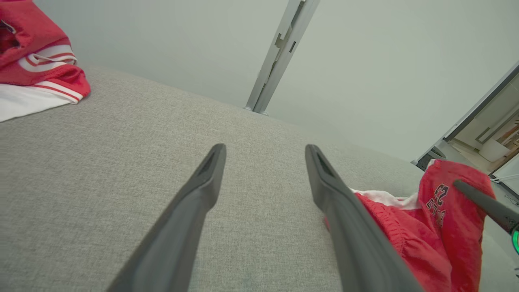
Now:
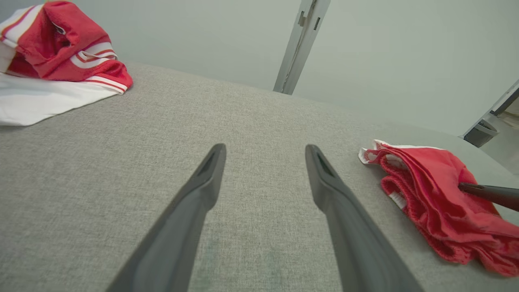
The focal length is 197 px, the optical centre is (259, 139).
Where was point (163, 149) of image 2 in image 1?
[114, 171]
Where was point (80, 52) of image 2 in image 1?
[31, 55]
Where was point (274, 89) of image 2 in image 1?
[245, 107]
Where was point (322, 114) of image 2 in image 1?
[289, 137]
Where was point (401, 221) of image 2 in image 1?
hidden
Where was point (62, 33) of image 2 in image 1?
[12, 32]
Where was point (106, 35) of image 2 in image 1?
[65, 38]
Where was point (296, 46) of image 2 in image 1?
[271, 65]
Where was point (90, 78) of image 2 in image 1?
[40, 84]
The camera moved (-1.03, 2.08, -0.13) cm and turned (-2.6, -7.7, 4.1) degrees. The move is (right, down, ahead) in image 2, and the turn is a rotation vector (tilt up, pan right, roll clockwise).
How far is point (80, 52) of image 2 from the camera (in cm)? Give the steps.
Match in image 1: (31, 55)
Lens distortion: too large to triangulate
Estimated depth: about 22.4 cm
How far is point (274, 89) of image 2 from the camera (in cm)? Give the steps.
Match in image 1: (245, 107)
Lens distortion: small
Without the rotation = (245, 107) rotated by (2.6, 7.7, -4.1) degrees = (269, 98)
Shift in y = 98 - 89 = 9 px, too small to triangulate
Estimated depth: about 71.1 cm
